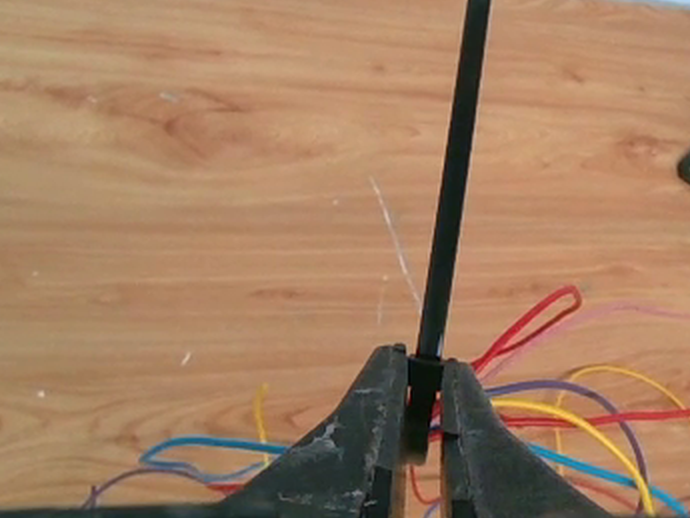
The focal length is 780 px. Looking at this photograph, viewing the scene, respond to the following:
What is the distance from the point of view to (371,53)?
1.701ft

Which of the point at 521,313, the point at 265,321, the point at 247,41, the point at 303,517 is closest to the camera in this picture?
the point at 303,517

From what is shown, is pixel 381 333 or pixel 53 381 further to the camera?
pixel 381 333

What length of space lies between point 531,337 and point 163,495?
212 mm

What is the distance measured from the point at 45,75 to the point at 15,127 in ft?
0.13

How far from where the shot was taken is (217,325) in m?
0.40

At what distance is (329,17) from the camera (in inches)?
20.68

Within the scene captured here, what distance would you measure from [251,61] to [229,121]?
0.05m

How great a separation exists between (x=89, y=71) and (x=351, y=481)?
0.42m

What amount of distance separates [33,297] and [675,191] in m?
0.40

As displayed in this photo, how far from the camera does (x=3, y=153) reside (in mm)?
418

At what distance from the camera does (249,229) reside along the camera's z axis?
0.43m

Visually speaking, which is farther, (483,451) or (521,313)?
(521,313)

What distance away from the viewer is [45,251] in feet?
1.30

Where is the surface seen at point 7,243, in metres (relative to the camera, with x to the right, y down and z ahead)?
(-0.162, -0.007, 0.393)

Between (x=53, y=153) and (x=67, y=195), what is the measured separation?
0.088 feet

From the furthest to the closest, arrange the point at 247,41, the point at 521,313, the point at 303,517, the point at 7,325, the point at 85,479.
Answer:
the point at 247,41 → the point at 521,313 → the point at 7,325 → the point at 85,479 → the point at 303,517

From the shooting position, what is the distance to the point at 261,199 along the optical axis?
0.44 meters

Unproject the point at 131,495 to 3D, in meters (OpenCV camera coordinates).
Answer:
(-0.092, 0.103, 0.346)

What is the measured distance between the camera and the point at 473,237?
1.509ft

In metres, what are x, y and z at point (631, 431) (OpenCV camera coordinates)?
(0.159, 0.095, 0.417)

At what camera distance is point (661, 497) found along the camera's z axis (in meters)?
0.40

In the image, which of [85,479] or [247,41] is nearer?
[85,479]
